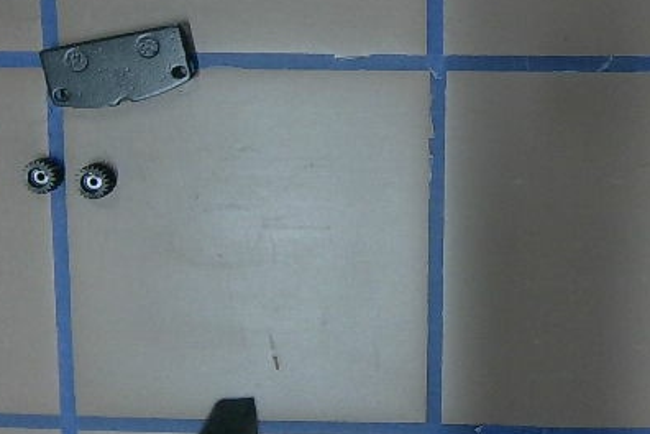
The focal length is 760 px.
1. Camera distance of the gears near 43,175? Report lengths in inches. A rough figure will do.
about 19 in
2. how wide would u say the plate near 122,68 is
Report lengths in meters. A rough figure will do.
about 0.04 m
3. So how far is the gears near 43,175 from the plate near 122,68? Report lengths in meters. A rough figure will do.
about 0.09 m
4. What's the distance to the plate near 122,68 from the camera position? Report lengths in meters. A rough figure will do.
about 0.46 m
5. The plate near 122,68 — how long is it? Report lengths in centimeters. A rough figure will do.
about 9 cm
